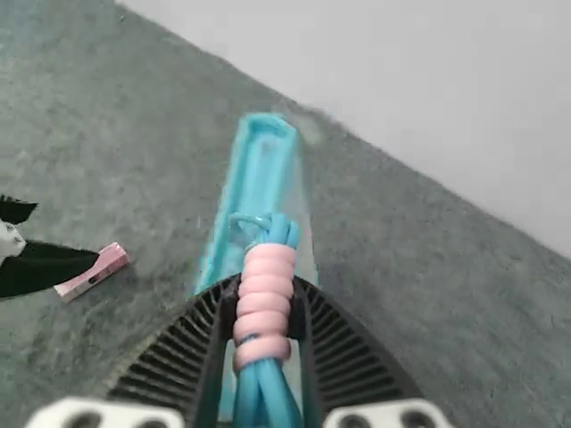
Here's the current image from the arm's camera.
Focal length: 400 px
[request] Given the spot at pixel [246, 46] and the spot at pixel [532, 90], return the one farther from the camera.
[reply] spot at pixel [246, 46]
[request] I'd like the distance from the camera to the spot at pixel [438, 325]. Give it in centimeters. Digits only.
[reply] 37.7
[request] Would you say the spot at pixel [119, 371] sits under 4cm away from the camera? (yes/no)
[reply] no
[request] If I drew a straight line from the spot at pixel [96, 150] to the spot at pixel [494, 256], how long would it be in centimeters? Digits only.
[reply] 44.1
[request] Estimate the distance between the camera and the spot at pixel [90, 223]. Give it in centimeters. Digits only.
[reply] 38.2
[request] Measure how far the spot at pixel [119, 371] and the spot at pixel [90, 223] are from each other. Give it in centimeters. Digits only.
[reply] 33.6
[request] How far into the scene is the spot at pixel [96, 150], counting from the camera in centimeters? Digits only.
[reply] 43.2
